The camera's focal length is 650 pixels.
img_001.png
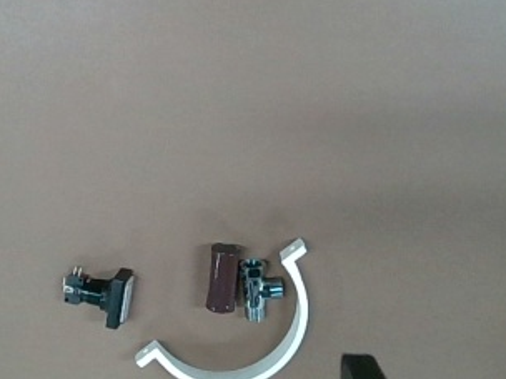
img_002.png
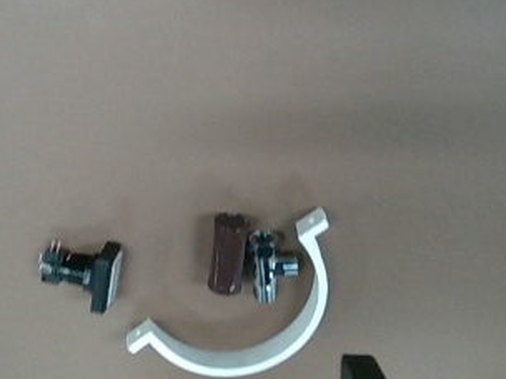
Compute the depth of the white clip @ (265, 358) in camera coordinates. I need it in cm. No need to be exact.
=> Approximately 57 centimetres
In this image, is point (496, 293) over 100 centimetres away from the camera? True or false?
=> False
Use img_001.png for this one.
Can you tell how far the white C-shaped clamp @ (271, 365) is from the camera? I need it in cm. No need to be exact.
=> Approximately 65 centimetres
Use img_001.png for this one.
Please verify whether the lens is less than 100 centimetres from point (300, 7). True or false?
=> True
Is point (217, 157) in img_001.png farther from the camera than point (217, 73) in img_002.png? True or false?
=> True
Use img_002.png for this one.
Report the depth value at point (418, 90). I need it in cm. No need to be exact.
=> Approximately 50 centimetres
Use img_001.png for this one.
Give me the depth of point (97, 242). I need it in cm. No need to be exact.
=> Approximately 62 centimetres
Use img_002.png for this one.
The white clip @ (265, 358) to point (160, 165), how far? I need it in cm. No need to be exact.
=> Approximately 19 centimetres
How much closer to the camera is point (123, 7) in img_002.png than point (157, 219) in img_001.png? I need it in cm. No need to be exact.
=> 17 centimetres
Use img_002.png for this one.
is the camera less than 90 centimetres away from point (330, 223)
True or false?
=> True
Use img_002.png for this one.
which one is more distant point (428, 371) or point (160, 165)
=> Point (428, 371)
